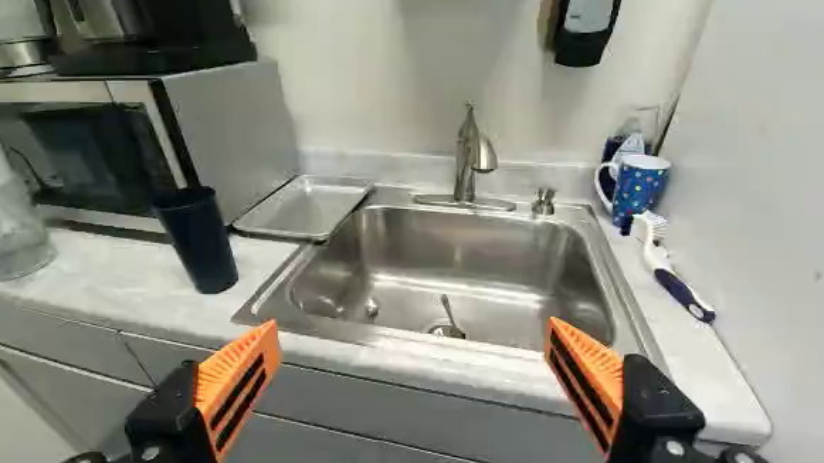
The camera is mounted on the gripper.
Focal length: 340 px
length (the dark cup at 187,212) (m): 0.176
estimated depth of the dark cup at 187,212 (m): 0.495
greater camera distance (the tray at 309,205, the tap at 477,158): tray
